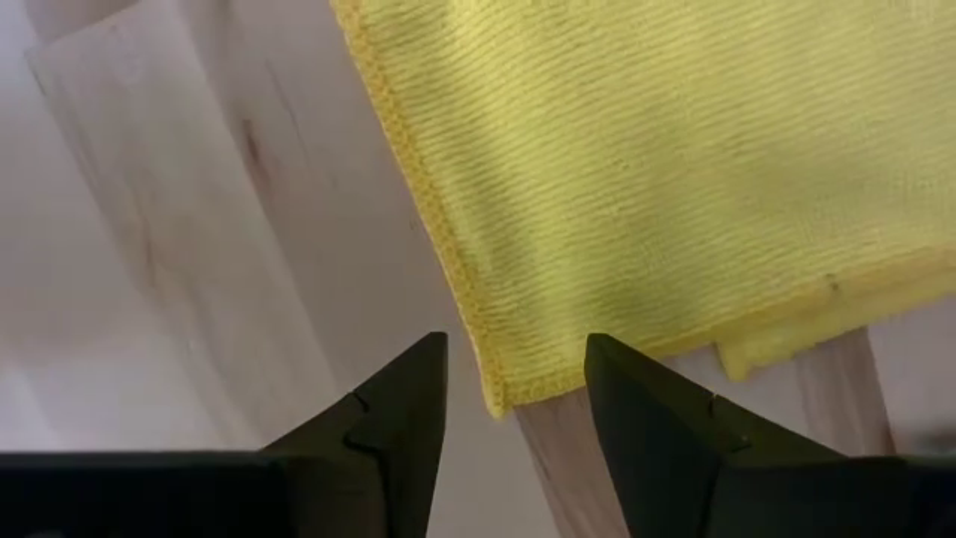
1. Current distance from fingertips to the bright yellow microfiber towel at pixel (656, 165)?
5.4 centimetres
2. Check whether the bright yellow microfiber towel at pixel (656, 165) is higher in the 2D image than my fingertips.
yes
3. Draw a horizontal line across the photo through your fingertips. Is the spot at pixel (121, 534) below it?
yes
